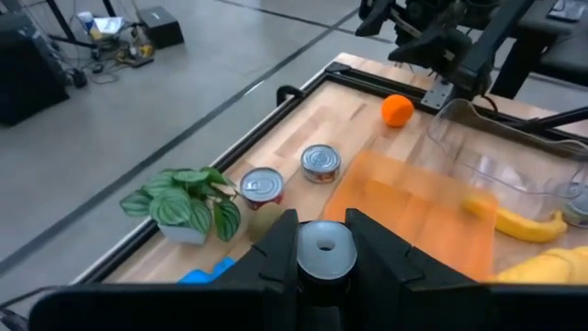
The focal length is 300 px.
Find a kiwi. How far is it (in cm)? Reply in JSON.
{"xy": [270, 211], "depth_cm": 52.4}
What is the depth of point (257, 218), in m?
0.51
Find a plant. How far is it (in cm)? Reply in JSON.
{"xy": [182, 197], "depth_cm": 43.2}
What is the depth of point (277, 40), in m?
2.89
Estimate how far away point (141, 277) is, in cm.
48.6
